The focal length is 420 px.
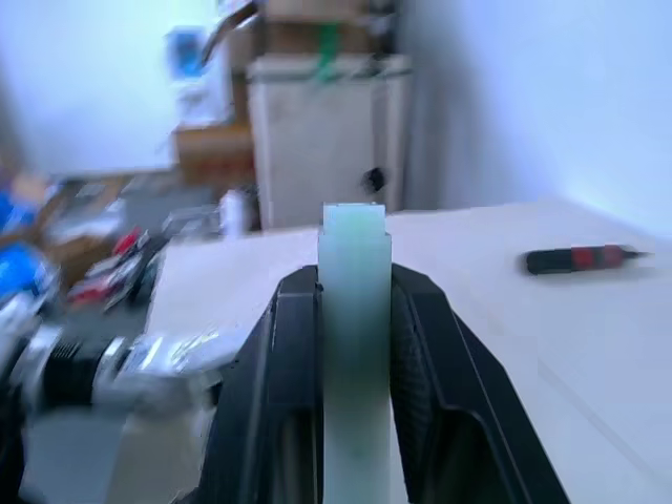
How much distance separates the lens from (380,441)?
0.294ft

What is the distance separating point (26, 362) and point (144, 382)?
92 mm

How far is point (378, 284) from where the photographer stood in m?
0.084

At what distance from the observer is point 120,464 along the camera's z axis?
32.4 centimetres

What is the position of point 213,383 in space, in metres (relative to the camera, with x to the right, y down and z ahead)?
(-0.092, 0.104, 0.326)

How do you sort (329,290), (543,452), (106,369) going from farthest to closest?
(106,369), (329,290), (543,452)

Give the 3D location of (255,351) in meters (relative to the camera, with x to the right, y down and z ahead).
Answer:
(-0.012, 0.016, 0.066)

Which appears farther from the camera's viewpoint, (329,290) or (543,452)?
(329,290)

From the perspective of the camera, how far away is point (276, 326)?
70 millimetres

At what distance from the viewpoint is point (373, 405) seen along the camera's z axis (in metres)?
0.087

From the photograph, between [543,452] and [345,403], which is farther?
[345,403]

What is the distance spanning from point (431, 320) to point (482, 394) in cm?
1.5

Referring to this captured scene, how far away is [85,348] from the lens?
334 mm

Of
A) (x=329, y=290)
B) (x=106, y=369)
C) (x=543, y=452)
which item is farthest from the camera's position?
(x=106, y=369)

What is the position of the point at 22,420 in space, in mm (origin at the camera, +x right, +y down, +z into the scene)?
(-248, 136, 329)

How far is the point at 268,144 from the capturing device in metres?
1.095

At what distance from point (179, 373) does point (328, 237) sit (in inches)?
11.17

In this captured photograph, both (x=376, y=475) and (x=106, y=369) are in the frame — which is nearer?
(x=376, y=475)

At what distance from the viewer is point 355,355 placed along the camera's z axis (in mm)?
84

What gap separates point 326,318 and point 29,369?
1.111 feet

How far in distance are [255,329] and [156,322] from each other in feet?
1.591

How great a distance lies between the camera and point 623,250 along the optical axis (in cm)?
60.2

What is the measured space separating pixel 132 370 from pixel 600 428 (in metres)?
0.393
